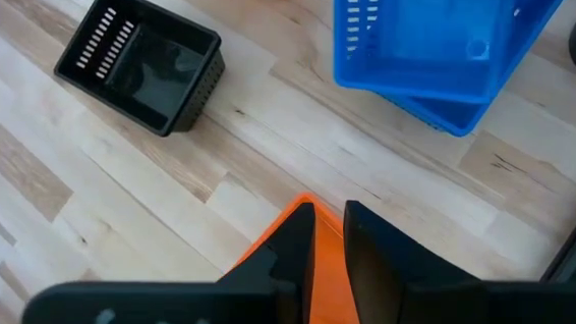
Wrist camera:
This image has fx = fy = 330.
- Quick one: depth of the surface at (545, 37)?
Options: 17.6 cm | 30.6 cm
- 30.6 cm
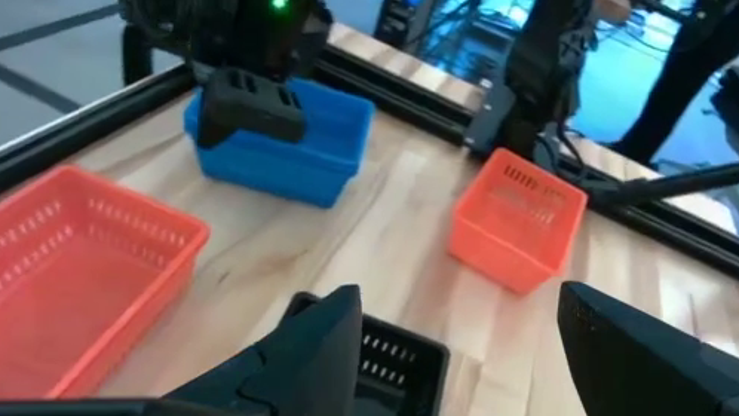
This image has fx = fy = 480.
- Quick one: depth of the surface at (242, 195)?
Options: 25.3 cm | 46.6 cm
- 46.6 cm
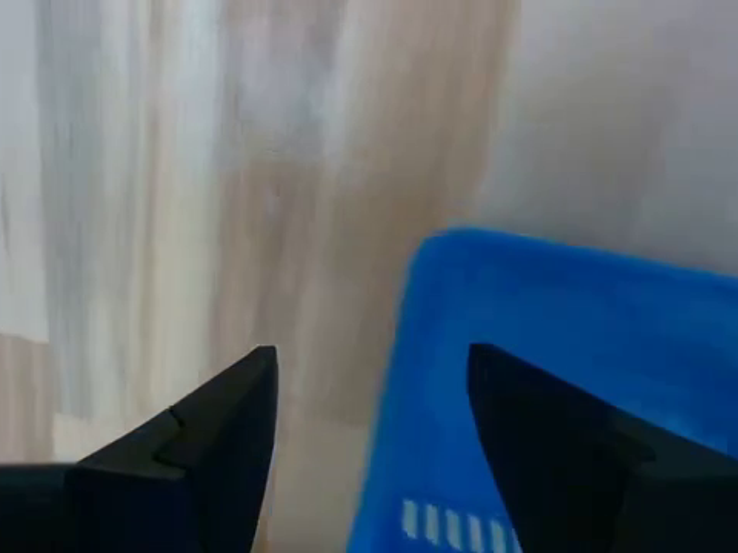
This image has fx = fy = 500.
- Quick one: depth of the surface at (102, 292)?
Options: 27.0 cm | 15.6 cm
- 15.6 cm
